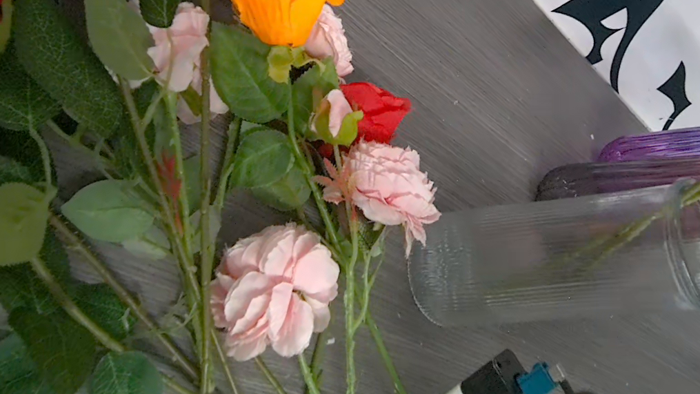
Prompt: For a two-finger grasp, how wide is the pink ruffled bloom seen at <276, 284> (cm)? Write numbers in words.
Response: Seven centimetres.

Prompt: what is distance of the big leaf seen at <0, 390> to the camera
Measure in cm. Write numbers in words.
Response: Twenty centimetres.

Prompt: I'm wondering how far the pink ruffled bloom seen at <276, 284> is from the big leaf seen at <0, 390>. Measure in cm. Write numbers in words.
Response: Twelve centimetres.

